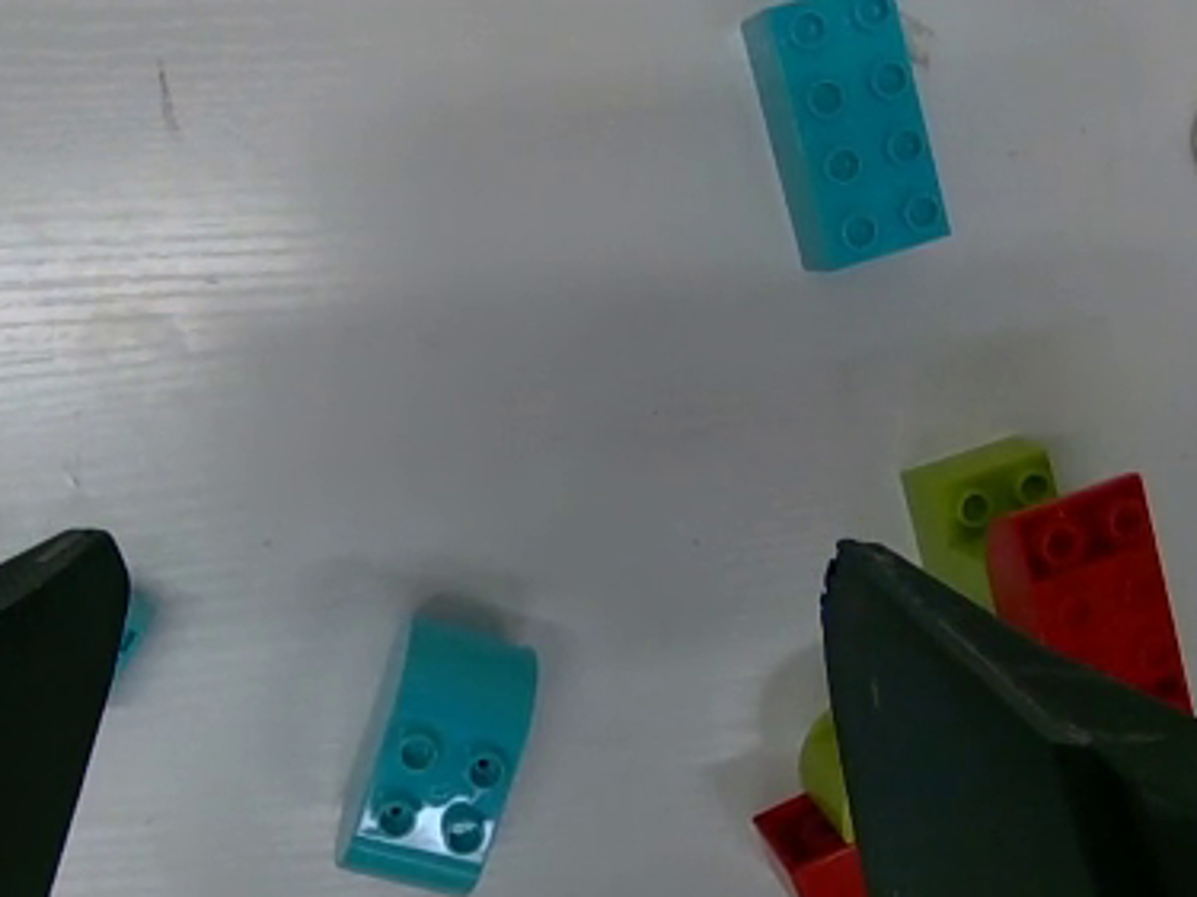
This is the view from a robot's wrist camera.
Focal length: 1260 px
Input: Going left to right through the image, is the curved cyan brick at (448,751) the first of the curved cyan brick at (448,751) and the lime brick at (978,496) you would count?
Output: yes
Input: If the lime brick at (978,496) and the curved cyan brick at (448,751) were packed in a box in reverse order from how the photo shows them, which side would the curved cyan brick at (448,751) be on, right or left?
Output: right
Input: Suppose the robot spins its wrist half a turn around the camera's viewing axis. Would the flat red brick at (1090,585) then appear left or right of the long cyan brick at (853,126)?
Output: left
Input: Is the strip of image to the left of the long cyan brick at (853,126) wider than the strip to its right?
Output: yes
Input: If the image is revealed gradually from the bottom up, which of the curved cyan brick at (448,751) or the lime brick at (978,496) appears first?
Output: the curved cyan brick
